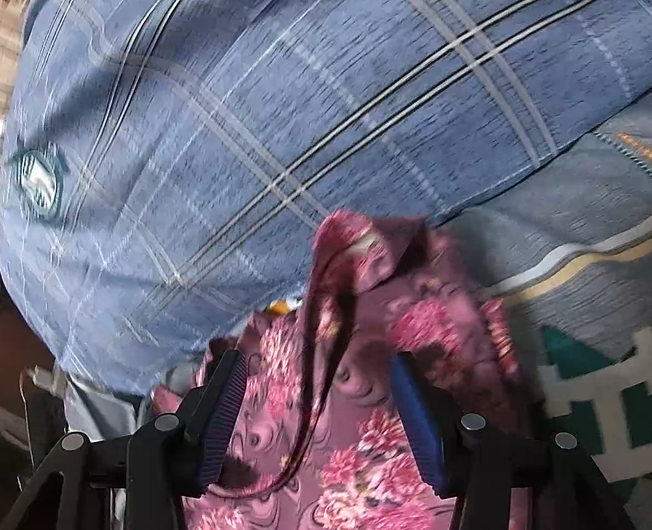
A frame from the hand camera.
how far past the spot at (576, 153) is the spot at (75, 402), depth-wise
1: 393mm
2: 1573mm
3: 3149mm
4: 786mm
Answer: 1
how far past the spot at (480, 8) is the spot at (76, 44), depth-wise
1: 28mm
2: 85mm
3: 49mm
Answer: 3
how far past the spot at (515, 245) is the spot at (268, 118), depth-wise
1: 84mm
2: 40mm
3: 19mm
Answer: 2
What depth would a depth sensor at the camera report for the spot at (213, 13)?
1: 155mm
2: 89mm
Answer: 1
